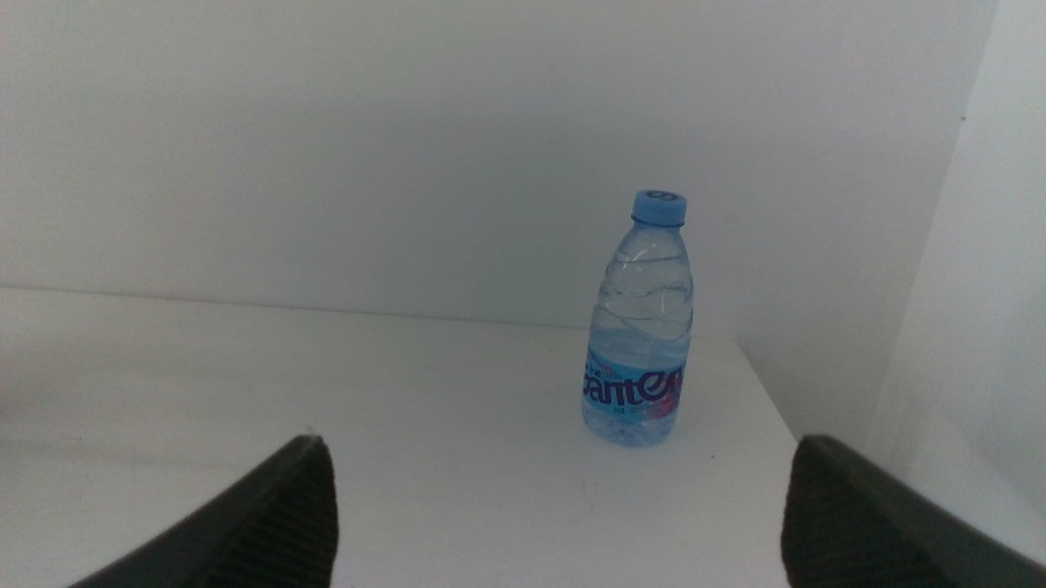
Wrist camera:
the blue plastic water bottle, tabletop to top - 16.6 cm.
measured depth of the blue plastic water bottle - 44.2 cm.
